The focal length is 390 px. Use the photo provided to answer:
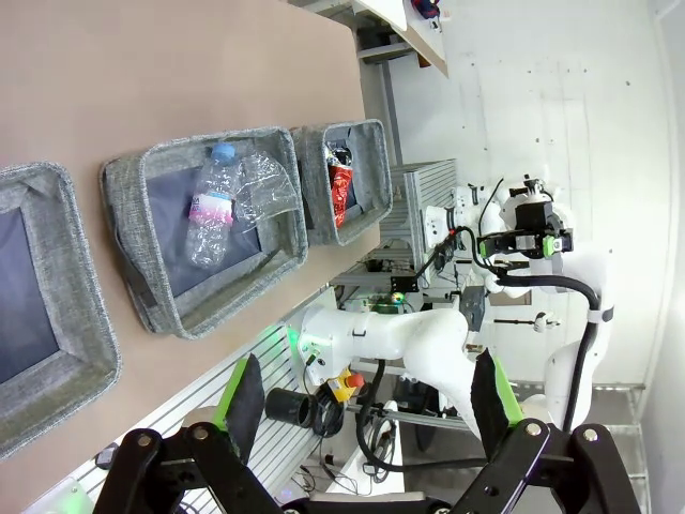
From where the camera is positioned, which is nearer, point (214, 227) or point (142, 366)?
point (142, 366)

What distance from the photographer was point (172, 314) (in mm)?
385

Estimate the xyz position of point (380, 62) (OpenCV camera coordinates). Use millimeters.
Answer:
(298, -1771, 3125)

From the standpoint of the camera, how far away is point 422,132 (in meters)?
3.229

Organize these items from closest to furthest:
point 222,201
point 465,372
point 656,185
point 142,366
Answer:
1. point 142,366
2. point 222,201
3. point 465,372
4. point 656,185

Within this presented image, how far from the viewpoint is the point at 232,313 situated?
1.561 ft

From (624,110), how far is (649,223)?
0.933m

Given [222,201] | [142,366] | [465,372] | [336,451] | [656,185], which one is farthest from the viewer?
[656,185]

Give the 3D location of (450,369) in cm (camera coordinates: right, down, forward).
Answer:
(21.7, 22.5, 78.0)

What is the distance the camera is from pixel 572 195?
2779 mm

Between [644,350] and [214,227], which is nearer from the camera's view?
[214,227]

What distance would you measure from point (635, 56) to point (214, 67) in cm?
327.2

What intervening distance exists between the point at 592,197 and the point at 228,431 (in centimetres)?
334.3

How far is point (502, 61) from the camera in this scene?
2.698m

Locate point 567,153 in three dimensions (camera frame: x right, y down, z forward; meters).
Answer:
(1.772, -0.877, 2.692)

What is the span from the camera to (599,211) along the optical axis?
8.844 feet

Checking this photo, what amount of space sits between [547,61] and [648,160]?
3.720 feet

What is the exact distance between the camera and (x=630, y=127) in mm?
2357

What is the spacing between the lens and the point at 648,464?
219.0 cm

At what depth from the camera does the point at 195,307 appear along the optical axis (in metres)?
0.496

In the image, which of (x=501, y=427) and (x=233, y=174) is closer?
(x=501, y=427)

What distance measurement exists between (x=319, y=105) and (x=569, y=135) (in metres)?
2.698

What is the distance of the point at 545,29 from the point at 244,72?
118.19 inches
